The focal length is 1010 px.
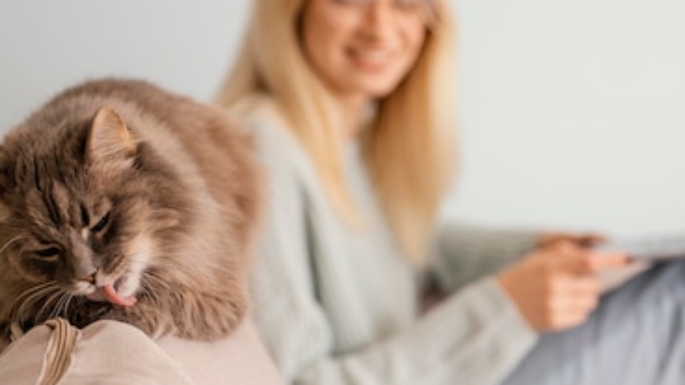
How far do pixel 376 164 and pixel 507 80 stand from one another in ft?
1.40

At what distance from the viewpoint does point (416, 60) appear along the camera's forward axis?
1.63m

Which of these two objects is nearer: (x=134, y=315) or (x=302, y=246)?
(x=134, y=315)

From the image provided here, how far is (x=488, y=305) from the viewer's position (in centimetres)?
137

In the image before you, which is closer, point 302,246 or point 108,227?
point 108,227

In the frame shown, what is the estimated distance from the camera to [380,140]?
5.60ft

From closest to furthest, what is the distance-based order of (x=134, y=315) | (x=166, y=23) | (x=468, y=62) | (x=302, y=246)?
(x=134, y=315) → (x=302, y=246) → (x=166, y=23) → (x=468, y=62)

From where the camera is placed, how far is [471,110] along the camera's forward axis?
1984mm

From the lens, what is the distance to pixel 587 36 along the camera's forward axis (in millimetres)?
1991

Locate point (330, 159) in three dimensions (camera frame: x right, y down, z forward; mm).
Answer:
(-17, -49, 1485)

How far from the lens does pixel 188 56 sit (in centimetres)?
169

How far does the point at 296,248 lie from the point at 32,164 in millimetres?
510

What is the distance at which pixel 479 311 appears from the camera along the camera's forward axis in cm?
137

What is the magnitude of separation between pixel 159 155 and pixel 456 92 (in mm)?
835

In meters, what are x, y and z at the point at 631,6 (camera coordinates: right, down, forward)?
(0.58, -0.37, 1.98)

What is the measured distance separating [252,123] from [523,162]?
2.68 feet

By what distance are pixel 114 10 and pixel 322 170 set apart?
1.39 ft

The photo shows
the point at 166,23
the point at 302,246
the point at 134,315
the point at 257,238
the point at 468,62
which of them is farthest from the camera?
the point at 468,62

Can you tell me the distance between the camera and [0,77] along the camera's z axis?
56.5 inches

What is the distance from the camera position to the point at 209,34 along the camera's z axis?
1695mm

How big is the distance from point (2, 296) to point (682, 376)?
2.96 feet

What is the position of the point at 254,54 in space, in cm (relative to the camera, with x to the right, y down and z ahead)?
(-13, -20, 152)
